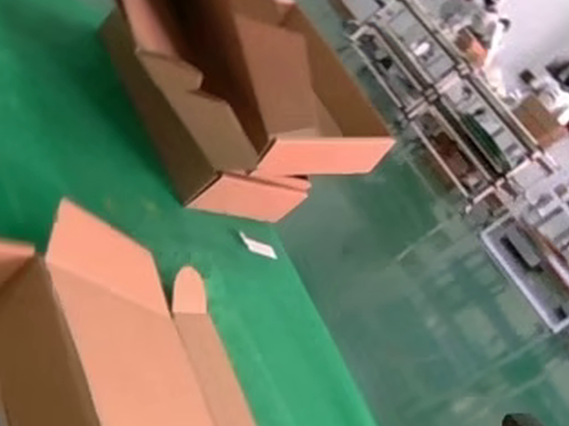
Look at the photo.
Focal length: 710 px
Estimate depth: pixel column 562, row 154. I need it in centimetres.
547.3 centimetres
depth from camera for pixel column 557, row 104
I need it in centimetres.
535.6 centimetres
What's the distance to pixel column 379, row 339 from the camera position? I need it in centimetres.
285.9 centimetres
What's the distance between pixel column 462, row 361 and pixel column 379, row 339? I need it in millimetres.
750 millimetres
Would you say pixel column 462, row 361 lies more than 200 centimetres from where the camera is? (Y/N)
Y
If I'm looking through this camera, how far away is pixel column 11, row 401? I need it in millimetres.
375 millimetres
